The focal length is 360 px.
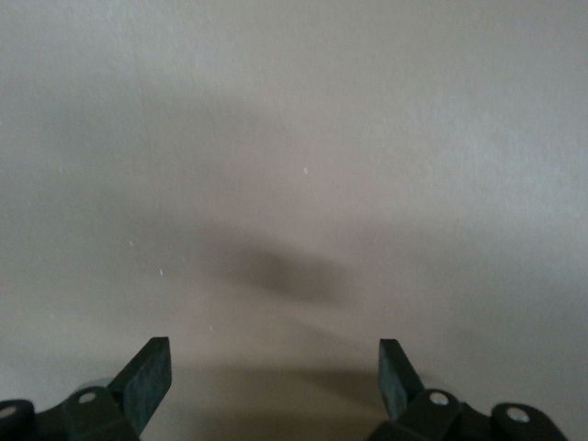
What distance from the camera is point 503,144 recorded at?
7.46 inches

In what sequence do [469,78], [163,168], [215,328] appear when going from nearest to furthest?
[469,78] < [163,168] < [215,328]

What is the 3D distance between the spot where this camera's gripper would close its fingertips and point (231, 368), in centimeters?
8.2

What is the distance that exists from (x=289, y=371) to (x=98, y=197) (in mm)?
160

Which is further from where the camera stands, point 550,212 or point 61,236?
point 61,236

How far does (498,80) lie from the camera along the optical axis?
0.598 feet

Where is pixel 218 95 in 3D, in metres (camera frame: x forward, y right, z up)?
(0.193, -0.043, 0.070)

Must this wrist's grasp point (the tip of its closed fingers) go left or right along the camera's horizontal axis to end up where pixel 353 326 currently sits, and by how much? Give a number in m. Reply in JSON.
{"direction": "right", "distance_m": 0.045}

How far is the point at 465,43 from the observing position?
0.179 m

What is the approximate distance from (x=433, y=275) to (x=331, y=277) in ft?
0.196

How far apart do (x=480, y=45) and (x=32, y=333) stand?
1.052 feet

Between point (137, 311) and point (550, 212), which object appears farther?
point (137, 311)

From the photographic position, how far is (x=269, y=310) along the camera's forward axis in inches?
8.69

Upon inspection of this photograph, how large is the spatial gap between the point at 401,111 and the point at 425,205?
5.3 cm

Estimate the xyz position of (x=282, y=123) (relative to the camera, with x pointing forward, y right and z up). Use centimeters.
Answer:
(19.4, -0.8, 5.5)

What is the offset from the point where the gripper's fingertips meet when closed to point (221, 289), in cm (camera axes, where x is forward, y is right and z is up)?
(5.5, -3.6, 2.2)

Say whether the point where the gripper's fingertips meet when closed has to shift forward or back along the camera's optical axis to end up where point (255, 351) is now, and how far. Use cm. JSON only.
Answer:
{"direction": "forward", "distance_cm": 6.4}

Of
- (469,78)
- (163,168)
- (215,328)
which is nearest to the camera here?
(469,78)

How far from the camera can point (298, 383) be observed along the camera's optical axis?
232 millimetres

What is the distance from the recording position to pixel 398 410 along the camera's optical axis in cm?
12.1

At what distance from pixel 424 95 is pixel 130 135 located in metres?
0.163

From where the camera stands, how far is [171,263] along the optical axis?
21.7cm

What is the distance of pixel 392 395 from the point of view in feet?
0.424

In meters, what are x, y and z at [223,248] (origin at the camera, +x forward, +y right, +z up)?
(0.213, -0.044, -0.014)

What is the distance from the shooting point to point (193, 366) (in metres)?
0.234

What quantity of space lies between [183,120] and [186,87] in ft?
0.058
